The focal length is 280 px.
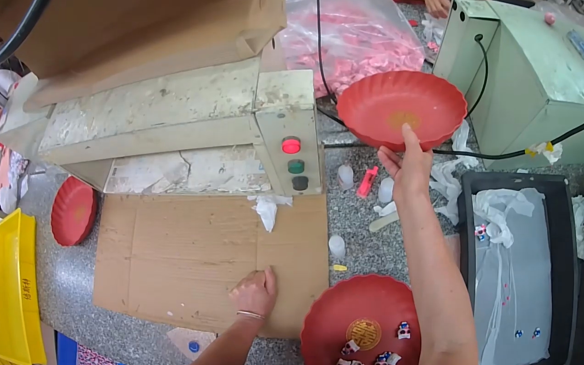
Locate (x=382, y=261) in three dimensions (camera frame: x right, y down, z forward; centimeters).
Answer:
(18.6, 16.4, 54.7)

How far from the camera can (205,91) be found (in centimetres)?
40.3

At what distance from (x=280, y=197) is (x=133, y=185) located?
0.429m

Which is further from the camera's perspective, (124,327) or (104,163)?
(104,163)

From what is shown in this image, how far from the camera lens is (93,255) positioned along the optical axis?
68.0 cm

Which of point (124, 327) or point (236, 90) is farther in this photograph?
point (124, 327)

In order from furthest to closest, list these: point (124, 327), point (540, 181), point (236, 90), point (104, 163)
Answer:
point (104, 163), point (124, 327), point (540, 181), point (236, 90)

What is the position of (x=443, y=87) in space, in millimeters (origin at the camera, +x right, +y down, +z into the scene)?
(312, -195, 497)

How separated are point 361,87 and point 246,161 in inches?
12.39

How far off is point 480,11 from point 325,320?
702 mm

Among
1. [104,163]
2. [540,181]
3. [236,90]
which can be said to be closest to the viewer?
[236,90]

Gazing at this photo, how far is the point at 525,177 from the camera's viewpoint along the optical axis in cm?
45.1

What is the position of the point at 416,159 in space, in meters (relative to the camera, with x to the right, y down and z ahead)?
(0.174, -0.031, 0.365)

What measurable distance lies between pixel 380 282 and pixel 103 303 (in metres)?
0.736

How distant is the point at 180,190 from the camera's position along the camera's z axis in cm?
66.8

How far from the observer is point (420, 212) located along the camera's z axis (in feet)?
1.103

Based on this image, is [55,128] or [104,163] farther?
[104,163]

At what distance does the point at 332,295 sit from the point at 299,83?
381mm

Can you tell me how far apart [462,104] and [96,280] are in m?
1.003

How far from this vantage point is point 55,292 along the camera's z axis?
0.659m

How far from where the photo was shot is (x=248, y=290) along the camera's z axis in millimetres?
519

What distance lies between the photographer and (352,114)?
54.6 centimetres

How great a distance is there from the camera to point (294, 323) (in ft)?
1.739
